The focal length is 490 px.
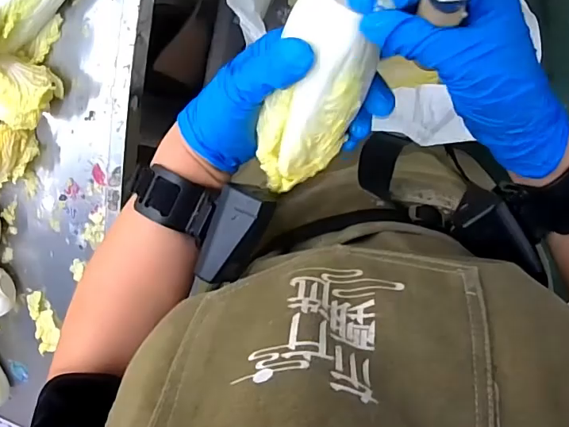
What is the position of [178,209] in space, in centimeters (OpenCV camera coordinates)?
(-7.1, -0.2, 32.0)

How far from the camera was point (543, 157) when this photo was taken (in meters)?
0.243

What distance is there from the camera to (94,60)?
500 millimetres

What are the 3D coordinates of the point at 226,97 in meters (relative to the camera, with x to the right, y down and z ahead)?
(-0.034, -0.069, 0.282)

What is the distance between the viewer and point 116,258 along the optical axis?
325 millimetres

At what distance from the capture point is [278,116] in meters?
0.287

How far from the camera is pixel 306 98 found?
266mm

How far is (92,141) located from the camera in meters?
0.527

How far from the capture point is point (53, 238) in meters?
0.574

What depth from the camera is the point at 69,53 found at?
1.617 feet

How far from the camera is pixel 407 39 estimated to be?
22.9 cm

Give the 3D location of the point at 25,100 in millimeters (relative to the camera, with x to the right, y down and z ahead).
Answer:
(-273, -121, 456)
